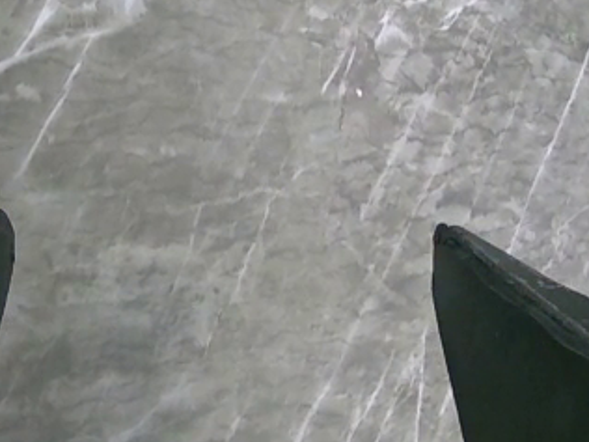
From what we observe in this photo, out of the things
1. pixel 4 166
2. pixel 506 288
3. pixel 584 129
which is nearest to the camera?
pixel 506 288

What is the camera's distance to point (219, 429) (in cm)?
31.5

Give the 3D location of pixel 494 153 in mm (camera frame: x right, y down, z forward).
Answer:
(110, -38, 408)

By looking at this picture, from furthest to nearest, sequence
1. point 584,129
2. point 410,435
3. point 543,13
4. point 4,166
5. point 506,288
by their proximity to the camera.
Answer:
point 584,129 → point 543,13 → point 410,435 → point 4,166 → point 506,288

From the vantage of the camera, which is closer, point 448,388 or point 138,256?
point 138,256

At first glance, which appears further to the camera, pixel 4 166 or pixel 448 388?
pixel 448 388

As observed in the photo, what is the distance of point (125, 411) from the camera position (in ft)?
0.94

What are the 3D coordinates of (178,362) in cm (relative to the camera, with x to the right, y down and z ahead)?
(-4.8, 5.7, 30.0)

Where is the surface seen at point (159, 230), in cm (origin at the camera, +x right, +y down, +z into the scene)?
(-5.4, 0.3, 28.9)

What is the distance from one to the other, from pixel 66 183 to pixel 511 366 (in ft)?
0.65

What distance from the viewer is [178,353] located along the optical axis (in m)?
0.30

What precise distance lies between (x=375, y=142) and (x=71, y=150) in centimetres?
15.1

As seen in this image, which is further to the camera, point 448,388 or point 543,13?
point 543,13

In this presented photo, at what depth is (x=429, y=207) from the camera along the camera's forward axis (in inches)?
14.96

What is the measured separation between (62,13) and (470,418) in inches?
8.02

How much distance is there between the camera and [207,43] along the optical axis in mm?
295

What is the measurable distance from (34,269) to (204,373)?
0.09 metres

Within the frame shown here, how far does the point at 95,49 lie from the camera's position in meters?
0.27

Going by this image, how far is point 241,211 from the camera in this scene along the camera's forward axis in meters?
0.31

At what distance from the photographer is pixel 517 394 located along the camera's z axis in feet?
0.35

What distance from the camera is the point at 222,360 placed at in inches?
12.32

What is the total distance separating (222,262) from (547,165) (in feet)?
0.74

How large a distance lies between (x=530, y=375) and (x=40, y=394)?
8.27 inches
